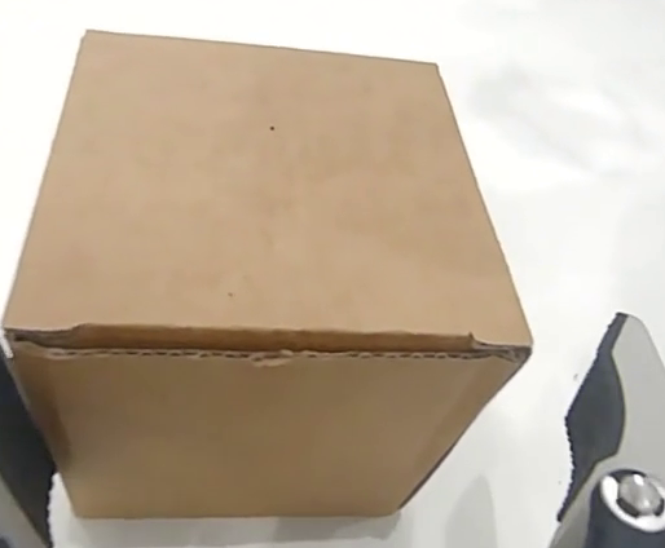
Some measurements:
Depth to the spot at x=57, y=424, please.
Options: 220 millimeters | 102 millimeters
102 millimeters
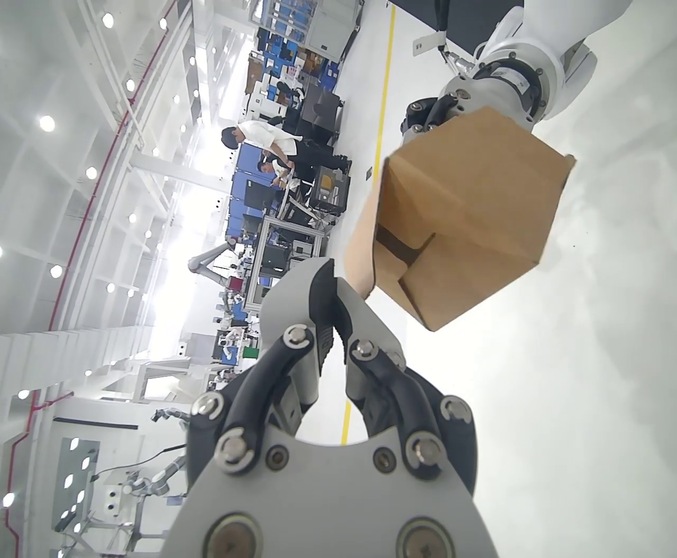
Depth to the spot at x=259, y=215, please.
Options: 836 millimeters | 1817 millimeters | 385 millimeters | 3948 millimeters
3948 millimeters
